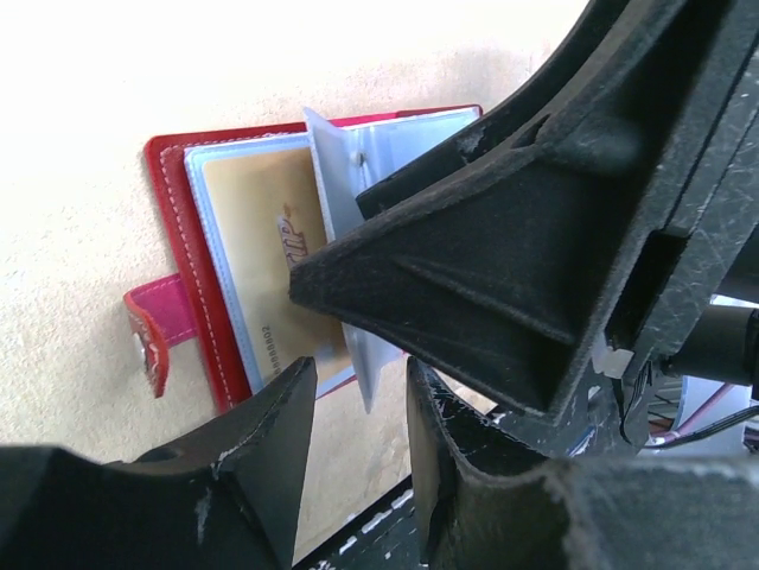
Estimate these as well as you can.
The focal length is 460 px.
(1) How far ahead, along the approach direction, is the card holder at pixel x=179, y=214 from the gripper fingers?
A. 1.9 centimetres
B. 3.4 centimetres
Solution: B.
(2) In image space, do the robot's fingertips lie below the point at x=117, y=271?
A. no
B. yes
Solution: B.
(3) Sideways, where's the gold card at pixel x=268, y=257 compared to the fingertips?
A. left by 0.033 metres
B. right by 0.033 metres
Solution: A.
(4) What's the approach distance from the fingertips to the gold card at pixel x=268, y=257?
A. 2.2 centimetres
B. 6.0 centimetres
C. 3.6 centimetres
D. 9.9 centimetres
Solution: C.
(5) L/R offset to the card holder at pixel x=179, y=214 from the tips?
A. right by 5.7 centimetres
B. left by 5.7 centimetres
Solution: B.
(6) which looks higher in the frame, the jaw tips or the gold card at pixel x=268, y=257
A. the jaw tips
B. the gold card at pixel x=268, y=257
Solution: B.
